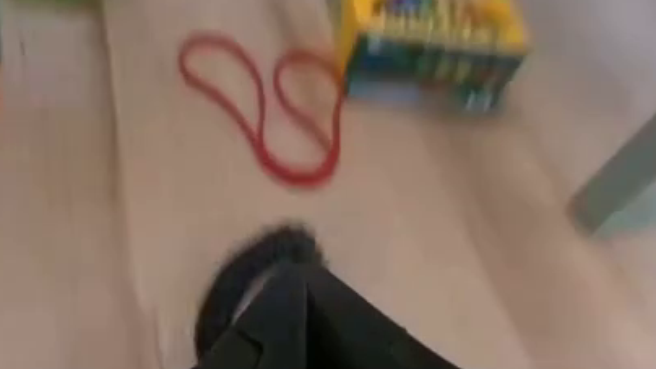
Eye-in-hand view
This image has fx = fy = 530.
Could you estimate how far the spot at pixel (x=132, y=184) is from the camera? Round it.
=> The depth of the spot at pixel (x=132, y=184) is 16cm.
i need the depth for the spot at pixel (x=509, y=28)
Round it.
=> The camera is separated from the spot at pixel (x=509, y=28) by 23cm.
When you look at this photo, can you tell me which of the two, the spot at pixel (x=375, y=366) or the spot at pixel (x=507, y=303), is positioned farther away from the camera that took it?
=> Of the spot at pixel (x=375, y=366) and the spot at pixel (x=507, y=303), the one sitting further away is the spot at pixel (x=507, y=303).
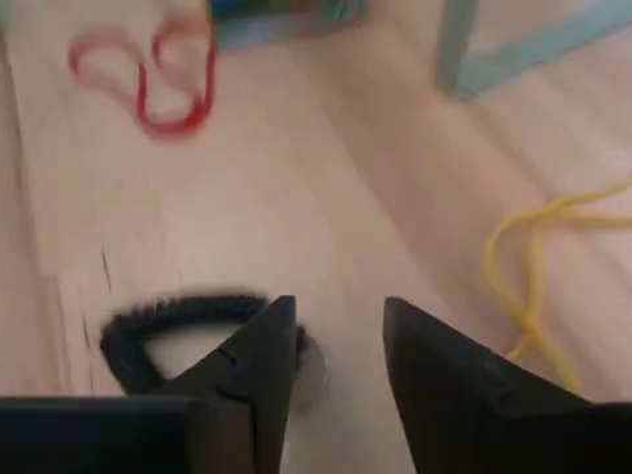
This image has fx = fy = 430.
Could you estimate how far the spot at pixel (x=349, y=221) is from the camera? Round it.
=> The depth of the spot at pixel (x=349, y=221) is 14cm.
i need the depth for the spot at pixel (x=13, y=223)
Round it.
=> The camera is separated from the spot at pixel (x=13, y=223) by 15cm.
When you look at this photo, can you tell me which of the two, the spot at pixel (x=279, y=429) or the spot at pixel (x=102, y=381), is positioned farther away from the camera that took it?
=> Of the spot at pixel (x=279, y=429) and the spot at pixel (x=102, y=381), the one sitting further away is the spot at pixel (x=102, y=381).
